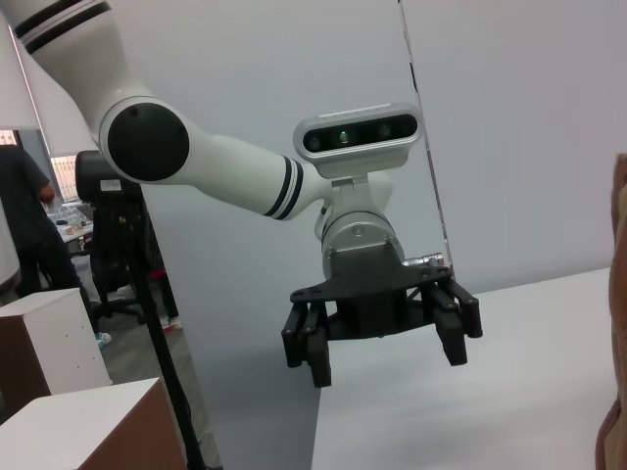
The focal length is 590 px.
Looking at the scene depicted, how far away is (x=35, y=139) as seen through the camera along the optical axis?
5.355 m

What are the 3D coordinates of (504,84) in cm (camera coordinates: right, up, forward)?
(25.5, 21.1, 83.0)

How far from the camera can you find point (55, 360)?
2.645 metres

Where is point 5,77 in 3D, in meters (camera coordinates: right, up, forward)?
(-2.712, 1.370, 5.161)

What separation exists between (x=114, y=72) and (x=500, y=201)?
58.7 centimetres

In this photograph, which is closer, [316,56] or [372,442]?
[372,442]

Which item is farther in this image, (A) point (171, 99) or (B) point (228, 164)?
(A) point (171, 99)

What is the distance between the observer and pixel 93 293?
14.384 feet

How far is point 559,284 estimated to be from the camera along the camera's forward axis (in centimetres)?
85.6

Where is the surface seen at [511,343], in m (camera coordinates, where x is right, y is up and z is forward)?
(0.228, -0.127, 0.709)

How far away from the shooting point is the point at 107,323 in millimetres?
4374

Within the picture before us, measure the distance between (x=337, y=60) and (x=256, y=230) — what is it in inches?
10.87

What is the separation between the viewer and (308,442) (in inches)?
38.20

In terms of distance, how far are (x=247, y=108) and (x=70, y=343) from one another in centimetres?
228.0

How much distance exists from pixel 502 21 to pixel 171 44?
17.93 inches

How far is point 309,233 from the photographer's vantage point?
35.35 inches

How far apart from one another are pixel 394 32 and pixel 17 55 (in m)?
5.480

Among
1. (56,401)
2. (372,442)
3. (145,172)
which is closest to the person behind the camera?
(145,172)

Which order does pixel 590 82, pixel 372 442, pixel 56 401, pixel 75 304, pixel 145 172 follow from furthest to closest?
1. pixel 75 304
2. pixel 56 401
3. pixel 590 82
4. pixel 372 442
5. pixel 145 172

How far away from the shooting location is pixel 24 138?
17.111 ft

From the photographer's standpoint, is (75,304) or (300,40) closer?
(300,40)

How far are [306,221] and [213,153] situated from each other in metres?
0.387

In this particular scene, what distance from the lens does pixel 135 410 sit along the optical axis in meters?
1.269
